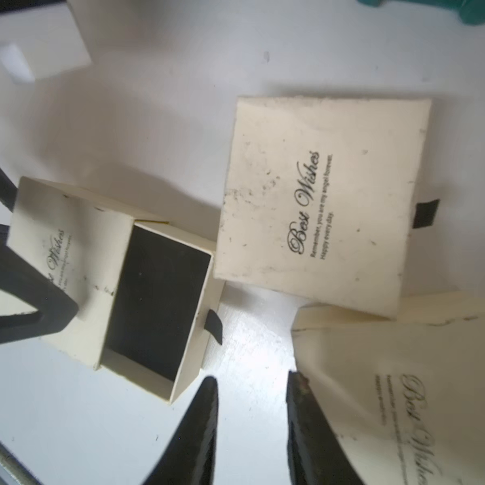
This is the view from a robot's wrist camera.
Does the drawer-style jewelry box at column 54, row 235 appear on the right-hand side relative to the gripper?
no
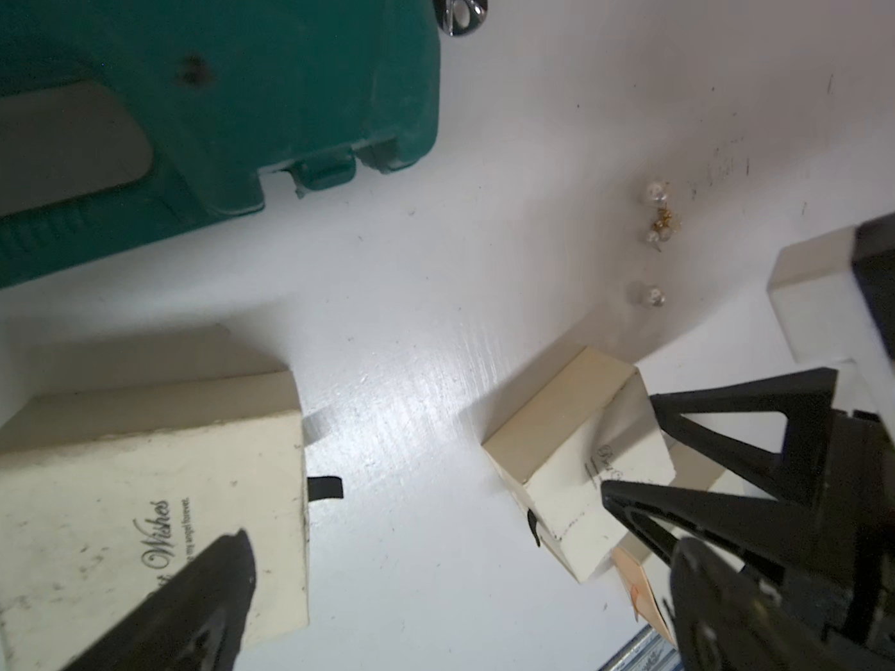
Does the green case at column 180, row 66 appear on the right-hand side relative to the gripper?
no
